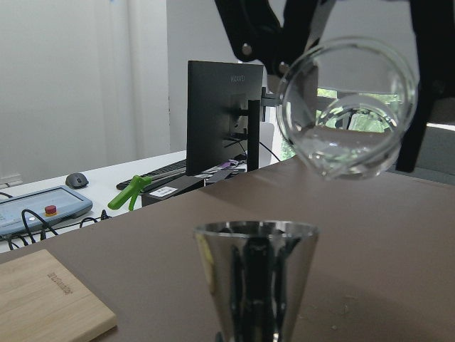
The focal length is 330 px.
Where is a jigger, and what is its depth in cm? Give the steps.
Location: (257, 278)
Endpoints: (207, 281), (306, 281)
Span in pixels = 306 - 207 = 99 px
True span: about 4.4 cm
Depth = focal length * true span / span in pixels = 330 * 4.4 / 99 = 14.7 cm
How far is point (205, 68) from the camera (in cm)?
90.9
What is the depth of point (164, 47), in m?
2.264
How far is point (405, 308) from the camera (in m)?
0.478
